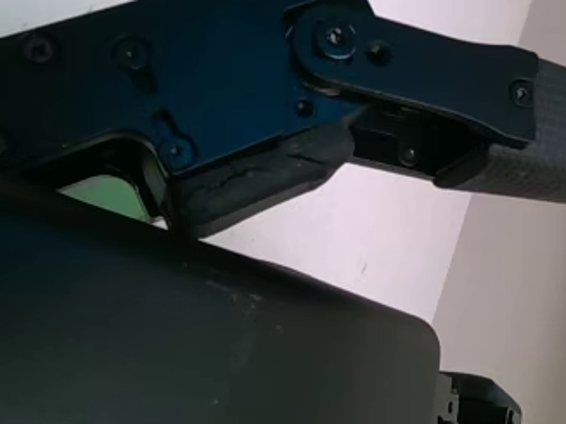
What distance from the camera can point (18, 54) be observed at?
0.08m

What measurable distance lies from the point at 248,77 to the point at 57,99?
22mm

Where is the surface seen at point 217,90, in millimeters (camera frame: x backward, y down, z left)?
(-85, -15, 8)

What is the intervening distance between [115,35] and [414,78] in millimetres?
38

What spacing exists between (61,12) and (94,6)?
0.045ft

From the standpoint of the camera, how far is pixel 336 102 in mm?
88

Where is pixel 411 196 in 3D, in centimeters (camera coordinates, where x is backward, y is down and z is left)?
(-53.9, -1.3, -10.3)

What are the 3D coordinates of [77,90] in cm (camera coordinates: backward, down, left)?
(-8.1, -1.4, 2.3)

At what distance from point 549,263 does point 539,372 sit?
0.11 m

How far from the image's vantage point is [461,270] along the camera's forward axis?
0.67 m

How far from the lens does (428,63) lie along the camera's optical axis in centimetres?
8.9

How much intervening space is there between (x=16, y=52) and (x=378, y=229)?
1.417 ft

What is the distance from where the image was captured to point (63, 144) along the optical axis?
3.15 inches

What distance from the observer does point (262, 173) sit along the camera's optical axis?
8.9 cm

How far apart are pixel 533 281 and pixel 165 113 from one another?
65.3 centimetres

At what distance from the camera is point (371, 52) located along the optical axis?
8.8 cm

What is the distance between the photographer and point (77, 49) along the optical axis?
0.08 meters

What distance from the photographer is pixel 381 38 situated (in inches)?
3.47
